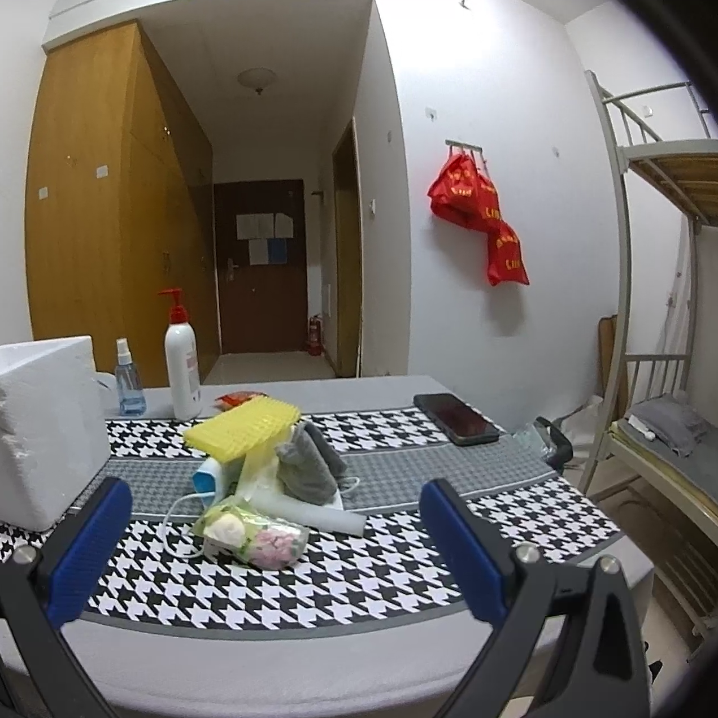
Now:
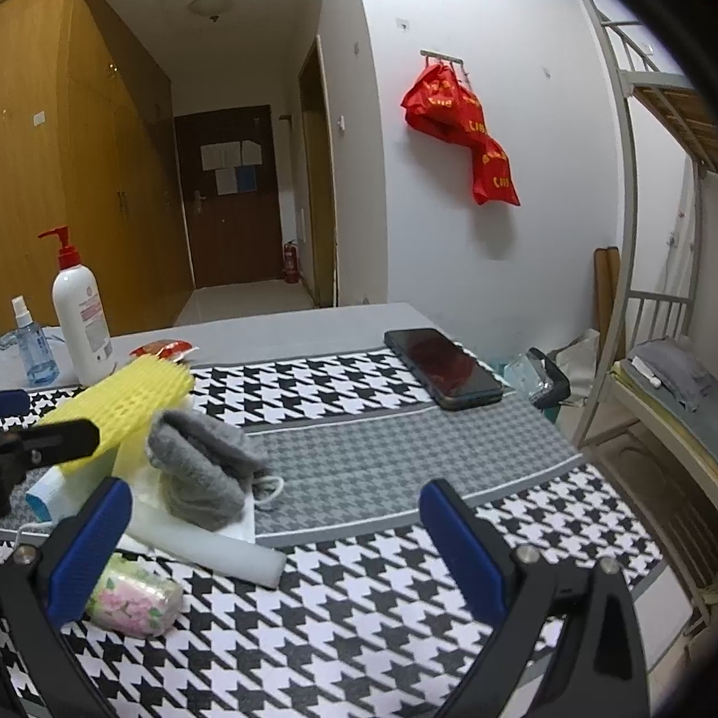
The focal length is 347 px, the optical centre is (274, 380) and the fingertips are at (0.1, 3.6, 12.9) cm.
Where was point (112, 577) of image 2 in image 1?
[264, 523]
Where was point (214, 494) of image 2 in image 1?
[323, 479]
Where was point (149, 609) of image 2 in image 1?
[292, 540]
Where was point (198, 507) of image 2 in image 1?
[310, 488]
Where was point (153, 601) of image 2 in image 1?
[295, 535]
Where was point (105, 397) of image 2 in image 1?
[241, 419]
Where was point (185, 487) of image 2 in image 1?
[305, 473]
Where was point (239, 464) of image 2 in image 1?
[333, 466]
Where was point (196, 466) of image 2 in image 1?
[318, 457]
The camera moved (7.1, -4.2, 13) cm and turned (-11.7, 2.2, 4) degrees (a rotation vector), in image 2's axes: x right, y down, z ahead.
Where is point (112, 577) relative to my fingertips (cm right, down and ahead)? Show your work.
In image 1: (264, 523)
Lens distortion: too large to triangulate
Depth ≈ 14.0 cm
Right of the camera ≈ -8.2 cm
Down from the camera ≈ 10.0 cm
Offset = (right, down, depth) - fingertips = (-8.2, 10.0, 14.0) - (0.1, 3.6, 12.9) = (-8.3, 6.4, 1.1) cm
If I closed now, would that point be between the fingertips? no
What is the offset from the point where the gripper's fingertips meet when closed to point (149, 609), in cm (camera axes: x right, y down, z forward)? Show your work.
In image 1: (292, 540)
Lens distortion: too large to triangulate
Depth ≈ 13.3 cm
Right of the camera ≈ -6.1 cm
Down from the camera ≈ 11.1 cm
Offset = (right, down, depth) - fingertips = (-6.1, 11.1, 13.3) - (0.1, 3.6, 12.9) = (-6.2, 7.5, 0.4) cm
If I closed now, would that point be between the fingertips? no
